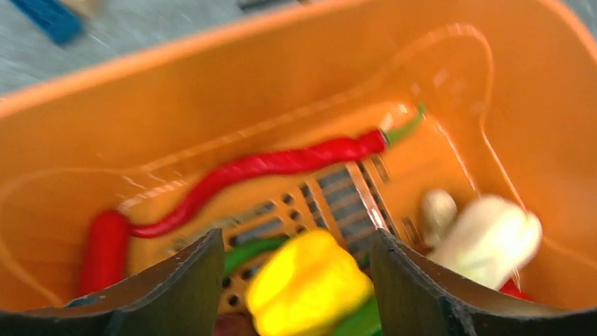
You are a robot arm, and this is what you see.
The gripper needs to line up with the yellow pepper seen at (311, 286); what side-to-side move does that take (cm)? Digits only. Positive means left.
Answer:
-0.8
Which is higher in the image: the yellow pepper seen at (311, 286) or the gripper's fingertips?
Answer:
the gripper's fingertips
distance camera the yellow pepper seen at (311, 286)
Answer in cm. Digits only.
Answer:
23.7
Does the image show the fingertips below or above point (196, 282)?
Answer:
above
